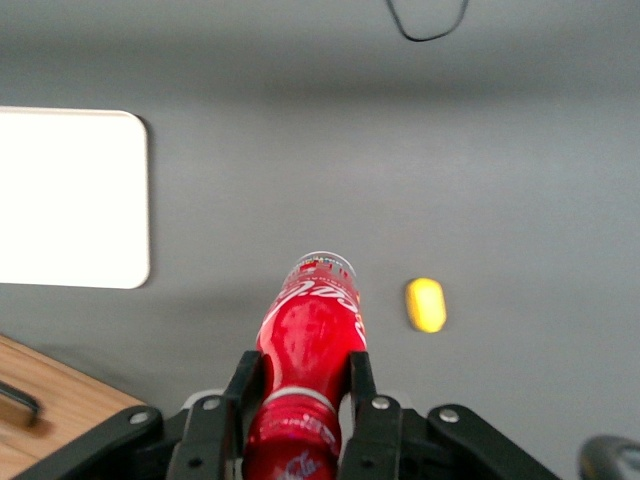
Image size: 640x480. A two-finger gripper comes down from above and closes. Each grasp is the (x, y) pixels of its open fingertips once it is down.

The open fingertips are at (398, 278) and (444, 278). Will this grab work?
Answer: No

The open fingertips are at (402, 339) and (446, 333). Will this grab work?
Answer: No

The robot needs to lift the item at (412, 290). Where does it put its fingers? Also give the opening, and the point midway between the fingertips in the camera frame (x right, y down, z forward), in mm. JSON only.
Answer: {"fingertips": [[401, 305], [446, 300]], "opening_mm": 67, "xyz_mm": [147, 93, 572]}

